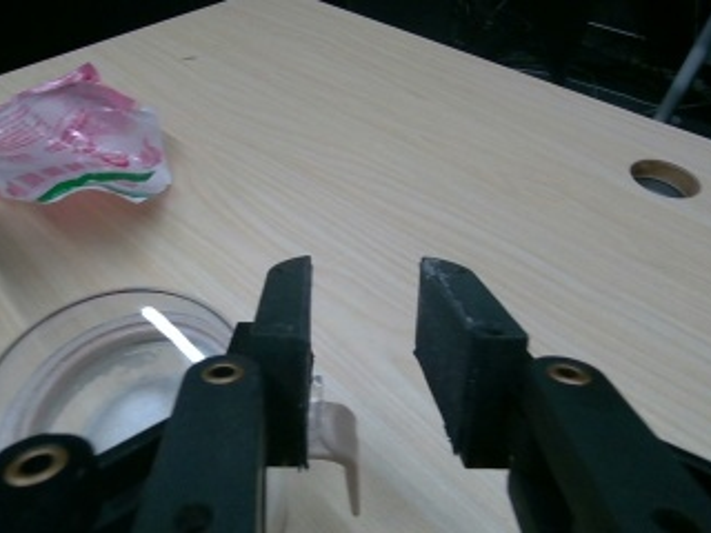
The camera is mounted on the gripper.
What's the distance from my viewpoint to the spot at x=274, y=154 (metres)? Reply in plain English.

The camera is separated from the spot at x=274, y=154 by 0.390 metres.

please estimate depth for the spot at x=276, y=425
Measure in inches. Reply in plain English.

Looking through the camera, the spot at x=276, y=425 is about 3.1 inches away.

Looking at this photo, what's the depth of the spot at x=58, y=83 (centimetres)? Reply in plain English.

The depth of the spot at x=58, y=83 is 42.7 centimetres.

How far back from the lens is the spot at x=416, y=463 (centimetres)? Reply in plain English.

The spot at x=416, y=463 sits 22.7 centimetres from the camera.

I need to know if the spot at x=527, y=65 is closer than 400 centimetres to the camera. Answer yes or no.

Yes

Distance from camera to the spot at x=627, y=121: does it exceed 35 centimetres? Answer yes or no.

Yes

